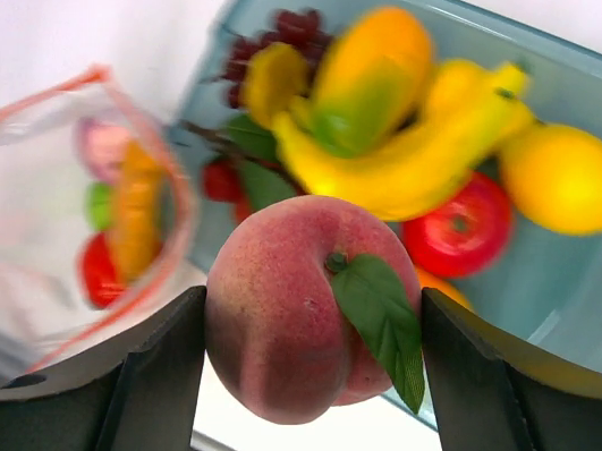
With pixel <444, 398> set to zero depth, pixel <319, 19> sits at 21cm.
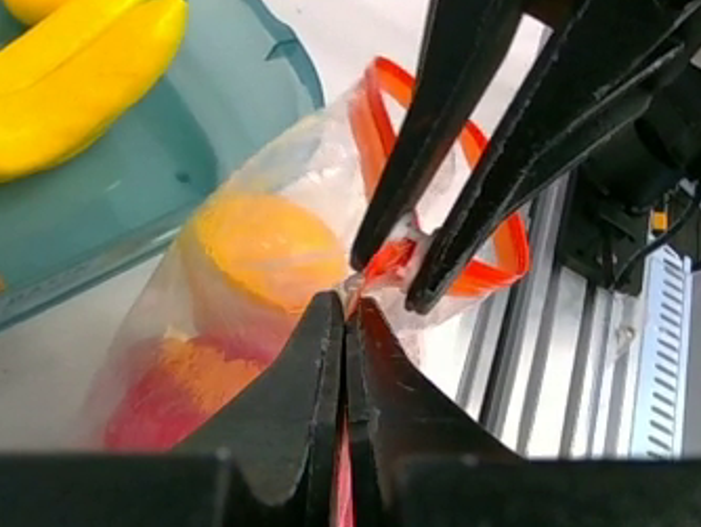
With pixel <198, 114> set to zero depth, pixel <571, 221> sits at 8cm.
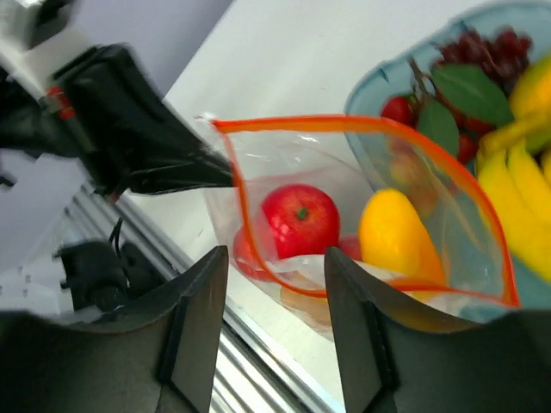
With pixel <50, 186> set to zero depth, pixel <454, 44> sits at -30cm.
